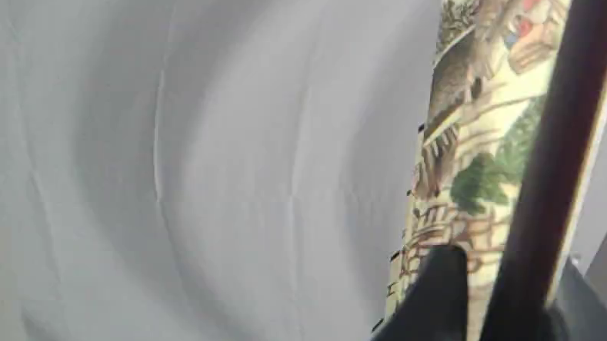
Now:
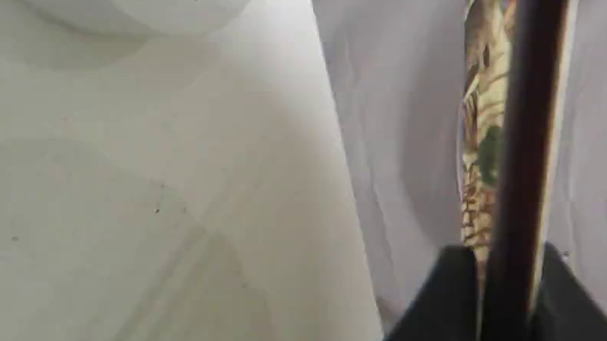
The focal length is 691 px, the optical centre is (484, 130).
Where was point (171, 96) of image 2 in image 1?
out of view
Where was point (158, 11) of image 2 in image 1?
out of view
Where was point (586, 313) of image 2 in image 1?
on the gripper
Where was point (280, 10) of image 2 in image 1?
out of view
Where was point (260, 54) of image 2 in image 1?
out of view
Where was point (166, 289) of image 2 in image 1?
out of view
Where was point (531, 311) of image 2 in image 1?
on the gripper
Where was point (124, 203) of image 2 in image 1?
out of view
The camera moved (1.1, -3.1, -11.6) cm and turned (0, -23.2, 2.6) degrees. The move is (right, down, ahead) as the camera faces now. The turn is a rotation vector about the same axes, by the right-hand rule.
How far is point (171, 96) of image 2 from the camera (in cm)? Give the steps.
Match in image 1: out of view, so can't triangulate
Estimated depth ≈ 28.7 cm
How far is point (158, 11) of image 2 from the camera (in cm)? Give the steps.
Match in image 1: out of view, so can't triangulate
Estimated depth ≈ 22.9 cm
